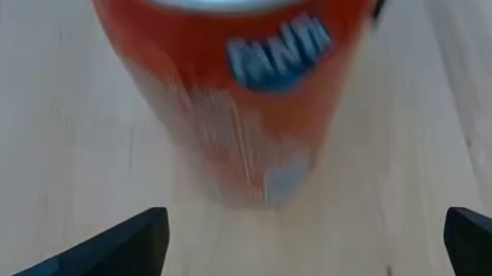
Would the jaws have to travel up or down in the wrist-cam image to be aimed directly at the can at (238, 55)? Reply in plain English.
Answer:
For the fingers to point right at the can at (238, 55), the wrist-cam view says move up.
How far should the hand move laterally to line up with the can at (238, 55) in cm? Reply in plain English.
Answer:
Seen from the wrist camera, the can at (238, 55) is offset from the fingertips by 1.5 cm left.
